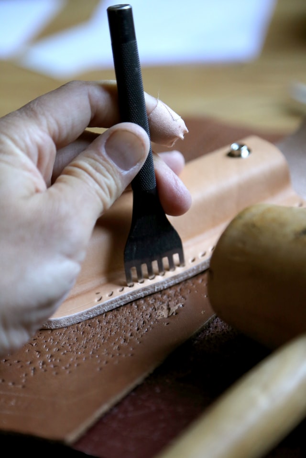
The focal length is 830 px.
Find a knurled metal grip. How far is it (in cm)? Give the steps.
Position in the image: (130, 83)
Opposite edges: (118, 5), (147, 191)
Size in pixels = sqrt((147 - 118)^2 + (191 - 5)^2) = 188 px
Actual size ≈ 6.8 cm
Distance = focal length * actual size / size in pixels = 830 * 6.8 / 188 = 30.0 cm
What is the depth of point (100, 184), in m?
0.28
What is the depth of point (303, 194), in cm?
39.8
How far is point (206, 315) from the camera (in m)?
0.31
